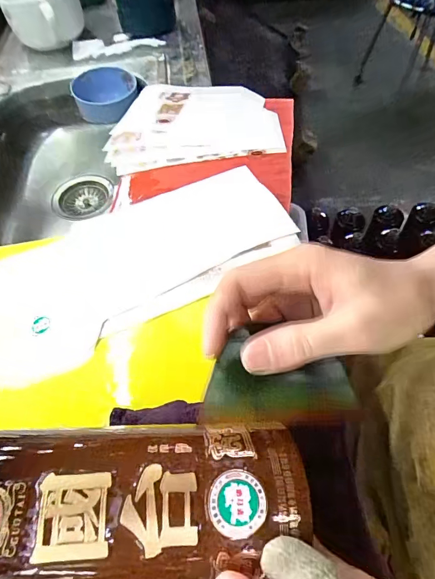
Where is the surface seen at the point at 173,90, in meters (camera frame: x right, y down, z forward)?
(-0.070, -0.319, 0.601)

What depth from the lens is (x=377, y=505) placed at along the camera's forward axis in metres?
0.37

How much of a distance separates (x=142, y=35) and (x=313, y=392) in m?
0.84

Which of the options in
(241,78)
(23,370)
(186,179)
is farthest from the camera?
(241,78)

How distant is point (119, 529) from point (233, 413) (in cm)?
7.3

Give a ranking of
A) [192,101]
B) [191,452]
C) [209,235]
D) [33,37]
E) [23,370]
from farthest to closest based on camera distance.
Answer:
[33,37], [192,101], [209,235], [23,370], [191,452]

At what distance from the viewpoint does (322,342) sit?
194 millimetres

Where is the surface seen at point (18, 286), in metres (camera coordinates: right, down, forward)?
(-0.204, -0.003, 0.384)

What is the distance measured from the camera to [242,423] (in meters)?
0.20

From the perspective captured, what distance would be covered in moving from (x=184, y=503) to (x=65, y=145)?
25.74 inches

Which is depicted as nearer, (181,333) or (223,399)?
(223,399)

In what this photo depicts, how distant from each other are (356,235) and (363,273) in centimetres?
87.2

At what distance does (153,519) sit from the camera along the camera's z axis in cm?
16.5

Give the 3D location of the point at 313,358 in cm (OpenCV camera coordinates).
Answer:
(5.1, 3.7, 19.8)

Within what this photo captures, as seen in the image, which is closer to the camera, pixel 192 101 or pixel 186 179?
pixel 186 179

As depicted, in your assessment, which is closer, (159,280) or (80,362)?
(80,362)

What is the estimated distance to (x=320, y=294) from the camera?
0.21 meters

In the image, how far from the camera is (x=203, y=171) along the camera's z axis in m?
0.48

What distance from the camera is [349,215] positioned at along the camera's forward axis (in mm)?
1059

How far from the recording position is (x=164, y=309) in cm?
35.9

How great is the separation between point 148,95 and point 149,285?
15.47 inches

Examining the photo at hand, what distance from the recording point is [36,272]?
39.9 cm

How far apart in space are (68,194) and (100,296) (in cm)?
33.2
